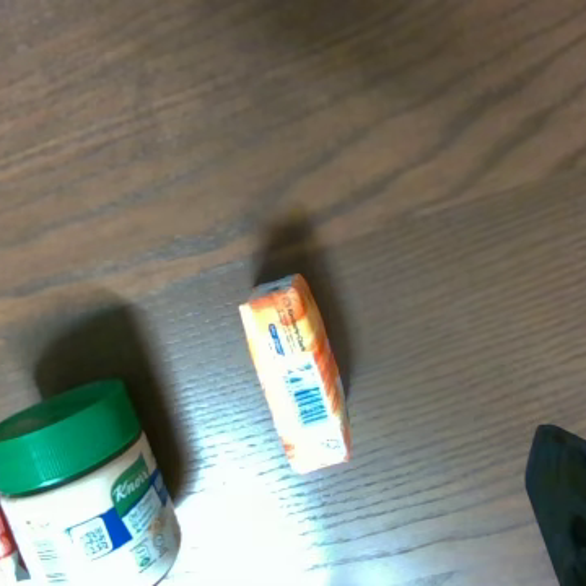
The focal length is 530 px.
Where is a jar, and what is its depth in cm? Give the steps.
Pixel: (82, 490)
Edges: (11, 527), (157, 469)
Apparent size = √((157 - 11)² + (527 - 469)²) = 157 px
True size ≈ 6.3 cm
Distance from the camera = focal length × true size / apparent size = 530 × 6.3 / 157 = 21.3 cm
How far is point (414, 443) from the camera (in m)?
0.263
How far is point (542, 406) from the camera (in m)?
0.257
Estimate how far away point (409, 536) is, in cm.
26.9
